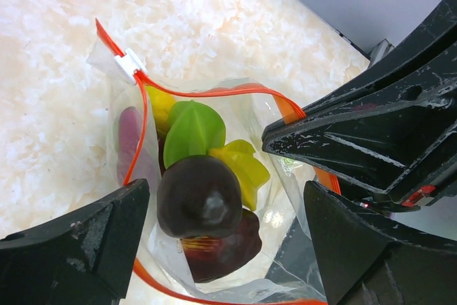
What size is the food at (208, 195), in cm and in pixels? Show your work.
Actual span ≈ 5.8 cm
Endpoints: (156, 197), (240, 195)
Apparent span = √((240 - 156)² + (197 - 195)²) = 84 px
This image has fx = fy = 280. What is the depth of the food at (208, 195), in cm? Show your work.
Distance from the camera = focal length · actual span / apparent span = 280 · 5.8 / 84 = 19.3 cm
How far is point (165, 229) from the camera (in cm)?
18.5
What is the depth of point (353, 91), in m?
0.149
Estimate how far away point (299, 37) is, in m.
0.485
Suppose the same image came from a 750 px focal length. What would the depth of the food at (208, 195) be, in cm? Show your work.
Distance from the camera = focal length · actual span / apparent span = 750 · 5.8 / 84 = 51.8 cm
